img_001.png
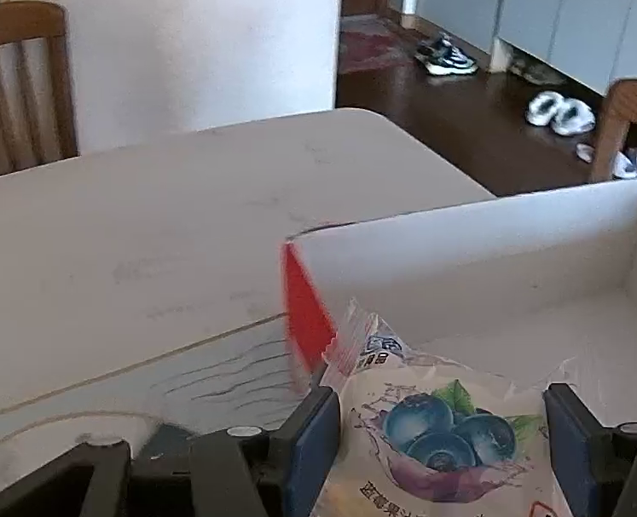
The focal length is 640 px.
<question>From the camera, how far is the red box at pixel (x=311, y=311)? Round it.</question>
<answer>34 cm</answer>
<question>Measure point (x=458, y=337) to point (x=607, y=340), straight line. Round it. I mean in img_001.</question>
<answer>11 cm</answer>
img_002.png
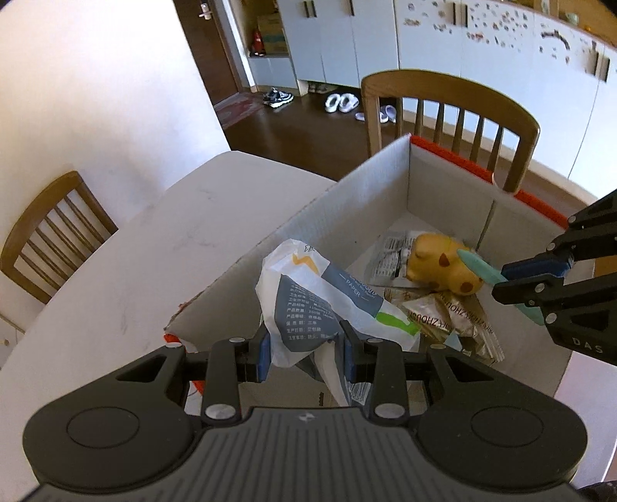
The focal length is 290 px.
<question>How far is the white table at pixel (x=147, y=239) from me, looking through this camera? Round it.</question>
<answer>39 cm</answer>
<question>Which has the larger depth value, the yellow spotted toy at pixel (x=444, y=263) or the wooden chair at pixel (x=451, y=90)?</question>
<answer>the wooden chair</answer>
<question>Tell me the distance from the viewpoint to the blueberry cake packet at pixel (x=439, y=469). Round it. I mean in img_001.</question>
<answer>13 cm</answer>
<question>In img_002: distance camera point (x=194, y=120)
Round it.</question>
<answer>101 cm</answer>
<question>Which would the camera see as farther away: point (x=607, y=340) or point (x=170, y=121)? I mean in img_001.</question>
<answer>point (x=170, y=121)</answer>
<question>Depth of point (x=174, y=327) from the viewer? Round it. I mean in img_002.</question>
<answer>17 cm</answer>
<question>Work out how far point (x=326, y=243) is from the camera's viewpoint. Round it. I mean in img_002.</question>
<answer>24 cm</answer>
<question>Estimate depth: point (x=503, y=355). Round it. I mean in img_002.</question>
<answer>19 cm</answer>
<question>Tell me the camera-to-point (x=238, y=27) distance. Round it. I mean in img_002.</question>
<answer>195 cm</answer>
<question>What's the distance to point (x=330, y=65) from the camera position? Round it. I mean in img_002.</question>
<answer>178 cm</answer>
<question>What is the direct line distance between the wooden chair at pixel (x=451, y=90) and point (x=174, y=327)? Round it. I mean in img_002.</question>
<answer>69 cm</answer>
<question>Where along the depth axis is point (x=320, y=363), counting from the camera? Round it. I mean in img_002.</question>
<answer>13 cm</answer>
